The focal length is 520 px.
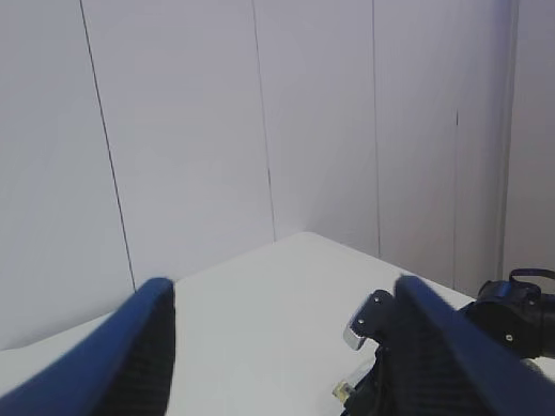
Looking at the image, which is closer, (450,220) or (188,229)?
(188,229)

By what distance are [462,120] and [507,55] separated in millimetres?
302

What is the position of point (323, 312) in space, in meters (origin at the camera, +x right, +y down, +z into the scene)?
(0.094, 0.213, 1.091)

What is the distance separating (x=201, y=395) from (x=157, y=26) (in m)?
0.727

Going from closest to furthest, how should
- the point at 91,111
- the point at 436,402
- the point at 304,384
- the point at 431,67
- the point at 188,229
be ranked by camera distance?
the point at 436,402
the point at 304,384
the point at 91,111
the point at 188,229
the point at 431,67

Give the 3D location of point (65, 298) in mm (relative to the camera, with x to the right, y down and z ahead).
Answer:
(-449, 192, 1134)

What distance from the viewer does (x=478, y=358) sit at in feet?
0.278

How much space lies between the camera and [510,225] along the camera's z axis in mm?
2056

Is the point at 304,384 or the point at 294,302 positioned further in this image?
the point at 294,302

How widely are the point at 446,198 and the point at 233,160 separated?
909 mm

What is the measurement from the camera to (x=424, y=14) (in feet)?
5.071

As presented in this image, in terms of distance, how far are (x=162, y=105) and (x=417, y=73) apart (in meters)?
0.843

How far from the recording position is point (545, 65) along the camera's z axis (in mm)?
1785

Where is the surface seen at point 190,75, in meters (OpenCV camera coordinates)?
(-0.194, -0.297, 1.161)

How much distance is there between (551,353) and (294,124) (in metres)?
0.932

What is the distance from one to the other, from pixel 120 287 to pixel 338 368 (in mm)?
542

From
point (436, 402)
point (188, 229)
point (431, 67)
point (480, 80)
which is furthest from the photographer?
point (480, 80)

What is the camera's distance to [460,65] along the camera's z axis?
171.3cm

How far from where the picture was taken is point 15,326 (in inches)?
42.76

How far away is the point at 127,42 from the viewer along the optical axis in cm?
105.9

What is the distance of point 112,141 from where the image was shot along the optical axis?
3.604 feet

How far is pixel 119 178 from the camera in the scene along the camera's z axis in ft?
3.704

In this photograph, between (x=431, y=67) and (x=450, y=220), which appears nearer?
(x=431, y=67)
